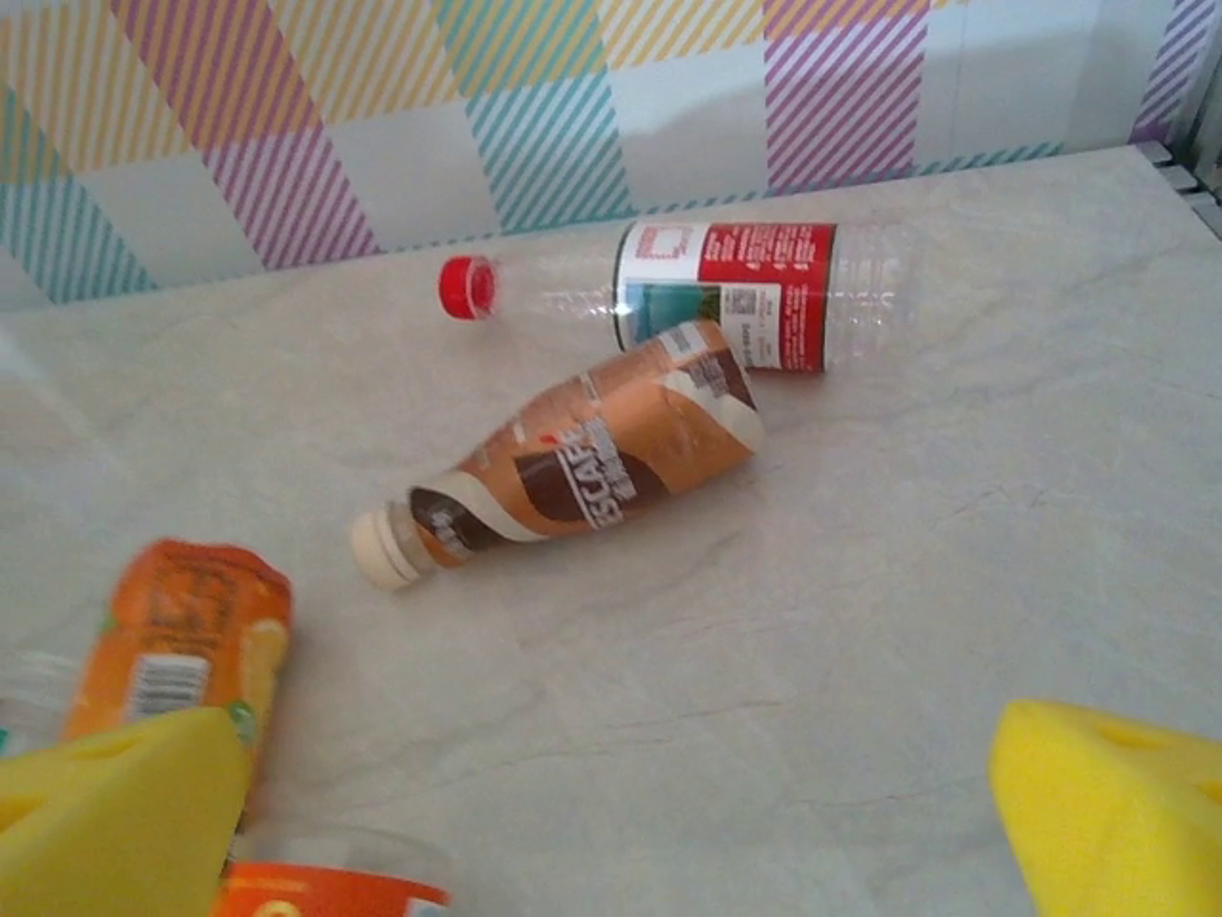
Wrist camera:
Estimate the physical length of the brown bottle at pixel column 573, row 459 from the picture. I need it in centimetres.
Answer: 16.1 centimetres
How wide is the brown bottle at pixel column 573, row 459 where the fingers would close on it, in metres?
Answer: 0.053 metres
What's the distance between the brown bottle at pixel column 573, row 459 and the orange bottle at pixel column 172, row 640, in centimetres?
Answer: 14.3 centimetres
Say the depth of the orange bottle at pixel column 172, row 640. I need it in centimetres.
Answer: 23.8 centimetres
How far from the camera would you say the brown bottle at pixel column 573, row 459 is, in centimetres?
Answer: 26.8 centimetres
